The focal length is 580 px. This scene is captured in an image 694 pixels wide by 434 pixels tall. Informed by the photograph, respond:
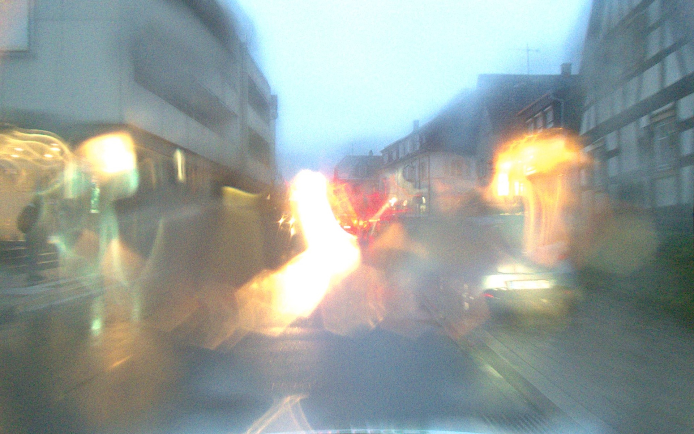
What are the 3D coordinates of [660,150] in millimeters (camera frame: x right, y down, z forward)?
(6808, -1317, 12898)

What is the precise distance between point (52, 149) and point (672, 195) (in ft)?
55.3

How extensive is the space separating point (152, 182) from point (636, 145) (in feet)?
57.9

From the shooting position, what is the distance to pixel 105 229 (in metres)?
20.6

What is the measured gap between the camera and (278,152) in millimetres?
51948

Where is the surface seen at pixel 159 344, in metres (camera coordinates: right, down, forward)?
(-2.31, 1.50, 6.98)

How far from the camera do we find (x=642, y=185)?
13.9 m

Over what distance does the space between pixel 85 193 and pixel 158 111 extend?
367cm

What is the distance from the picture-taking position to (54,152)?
20199 millimetres

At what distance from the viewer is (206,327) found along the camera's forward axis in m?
7.93

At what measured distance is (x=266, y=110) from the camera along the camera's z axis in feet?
149

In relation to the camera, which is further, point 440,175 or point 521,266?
point 440,175

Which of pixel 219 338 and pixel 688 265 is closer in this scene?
pixel 219 338

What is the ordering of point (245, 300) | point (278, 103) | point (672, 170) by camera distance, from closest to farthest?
point (245, 300), point (672, 170), point (278, 103)

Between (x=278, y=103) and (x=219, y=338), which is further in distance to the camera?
(x=278, y=103)

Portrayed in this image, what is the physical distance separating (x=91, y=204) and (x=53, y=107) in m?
3.05

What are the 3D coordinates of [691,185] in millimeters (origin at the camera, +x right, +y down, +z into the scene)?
(6722, -533, 11586)

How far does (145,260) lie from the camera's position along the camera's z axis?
1861 centimetres

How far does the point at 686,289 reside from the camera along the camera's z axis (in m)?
7.94

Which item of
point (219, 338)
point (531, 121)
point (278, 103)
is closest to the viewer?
point (219, 338)

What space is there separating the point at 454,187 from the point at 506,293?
5017 centimetres

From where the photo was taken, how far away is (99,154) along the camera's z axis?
58.7 ft

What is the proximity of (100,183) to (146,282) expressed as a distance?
707 cm
